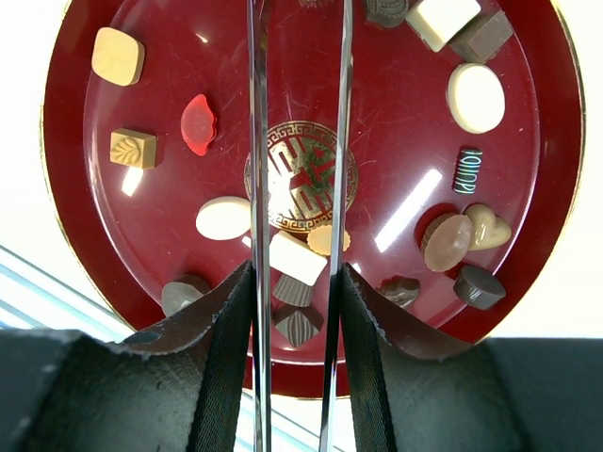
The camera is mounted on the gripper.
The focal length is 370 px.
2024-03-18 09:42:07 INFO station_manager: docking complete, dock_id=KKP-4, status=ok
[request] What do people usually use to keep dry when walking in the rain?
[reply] An umbrella or a raincoat
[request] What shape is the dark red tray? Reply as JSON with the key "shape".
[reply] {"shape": "round"}
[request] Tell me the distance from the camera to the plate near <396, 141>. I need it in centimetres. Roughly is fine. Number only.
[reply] 22
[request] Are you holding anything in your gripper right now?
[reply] No, nothing can be seen held between the gripper fingers.
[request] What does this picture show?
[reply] It shows a view down past two black gripper fingers and a pair of thin metal rails onto a round dark red tray with a gold emblem and assorted small chocolate-like pieces scattered on it.
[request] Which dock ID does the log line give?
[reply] KKP-4
